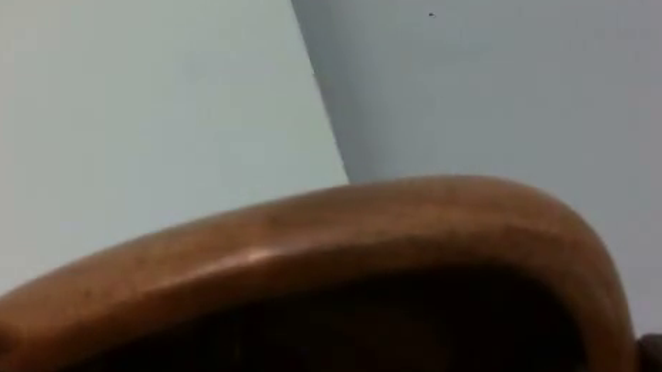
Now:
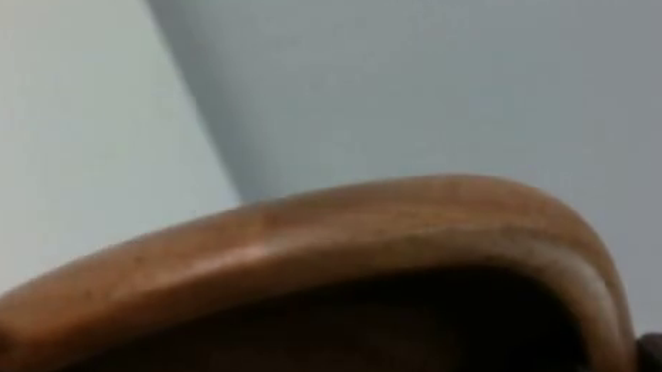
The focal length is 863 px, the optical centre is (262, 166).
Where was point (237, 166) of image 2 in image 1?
[340, 84]
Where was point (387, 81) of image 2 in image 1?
[509, 14]
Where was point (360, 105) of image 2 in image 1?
[476, 36]
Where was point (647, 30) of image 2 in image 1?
out of view
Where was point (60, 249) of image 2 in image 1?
[146, 163]
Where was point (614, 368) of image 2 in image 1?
on the gripper
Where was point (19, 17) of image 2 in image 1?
out of view
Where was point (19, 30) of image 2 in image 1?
out of view
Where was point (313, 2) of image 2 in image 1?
out of view
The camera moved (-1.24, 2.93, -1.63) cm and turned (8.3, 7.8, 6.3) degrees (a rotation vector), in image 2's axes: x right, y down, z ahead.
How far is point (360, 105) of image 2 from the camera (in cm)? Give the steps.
Match in image 1: (476, 36)
Lens distortion: small
Corrected for the turn = (476, 36) rotated by (-8.3, -7.8, -6.3) degrees = (345, 148)
Disparity in y = 148 - 105 = 43 px
Pixels from centre = 148 - 166 = -18 px
Depth = (focal length * move down - pixels from centre * move ahead) / disparity = (863 * 2.93 - (-18) * (-1.63)) / 43 = (2528.59 - 29.34) / 43 = 2499.25 / 43 = 58.1 cm
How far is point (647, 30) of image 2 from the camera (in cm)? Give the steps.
Match in image 1: out of view, so can't triangulate
Estimated depth ≈ 47.9 cm
